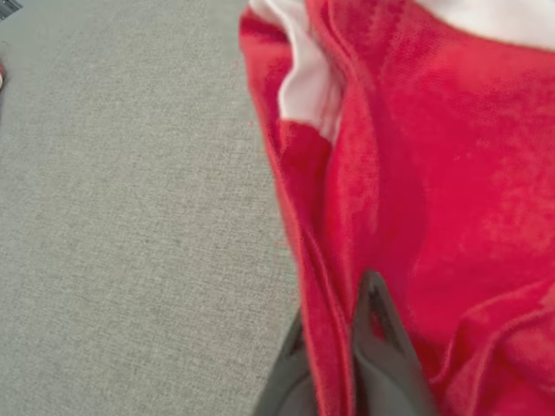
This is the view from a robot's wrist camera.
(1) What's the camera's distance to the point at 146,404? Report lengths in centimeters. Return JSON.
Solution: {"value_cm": 20.6}
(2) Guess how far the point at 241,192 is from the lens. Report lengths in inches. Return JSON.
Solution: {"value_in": 9.1}
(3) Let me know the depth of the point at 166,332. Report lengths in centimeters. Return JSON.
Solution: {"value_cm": 21.7}
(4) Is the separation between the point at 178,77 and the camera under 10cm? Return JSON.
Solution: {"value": false}
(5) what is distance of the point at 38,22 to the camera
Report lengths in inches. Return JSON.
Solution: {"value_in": 19.5}
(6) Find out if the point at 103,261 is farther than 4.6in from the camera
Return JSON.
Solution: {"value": true}
